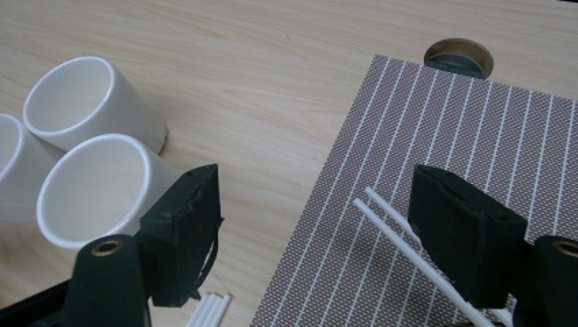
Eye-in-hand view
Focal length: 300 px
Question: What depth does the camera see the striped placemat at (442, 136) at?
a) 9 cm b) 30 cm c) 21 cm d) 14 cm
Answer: c)

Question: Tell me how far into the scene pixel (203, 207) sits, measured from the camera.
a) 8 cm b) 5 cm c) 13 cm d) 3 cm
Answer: a)

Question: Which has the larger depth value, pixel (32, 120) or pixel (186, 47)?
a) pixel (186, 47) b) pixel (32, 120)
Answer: a)

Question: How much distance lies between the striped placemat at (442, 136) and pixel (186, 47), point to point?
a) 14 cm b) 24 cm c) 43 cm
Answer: b)

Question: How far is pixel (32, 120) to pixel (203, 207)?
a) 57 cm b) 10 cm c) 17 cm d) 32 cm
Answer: c)

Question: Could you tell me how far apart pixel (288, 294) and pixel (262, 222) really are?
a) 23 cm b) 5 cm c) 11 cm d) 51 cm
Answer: b)

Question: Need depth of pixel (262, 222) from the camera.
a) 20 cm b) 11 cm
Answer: a)

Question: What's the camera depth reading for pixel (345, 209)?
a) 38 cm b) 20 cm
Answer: b)

